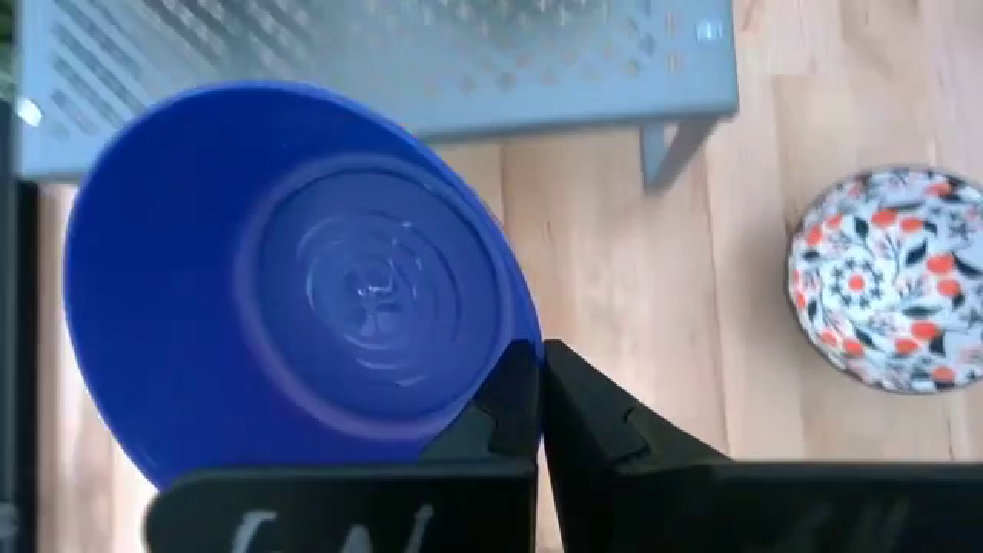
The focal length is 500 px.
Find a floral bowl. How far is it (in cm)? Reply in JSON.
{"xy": [885, 252], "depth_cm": 30.1}
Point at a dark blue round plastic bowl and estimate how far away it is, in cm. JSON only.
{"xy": [298, 301], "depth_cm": 15.3}
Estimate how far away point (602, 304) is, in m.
0.337
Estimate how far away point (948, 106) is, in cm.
31.6
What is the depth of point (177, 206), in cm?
13.0
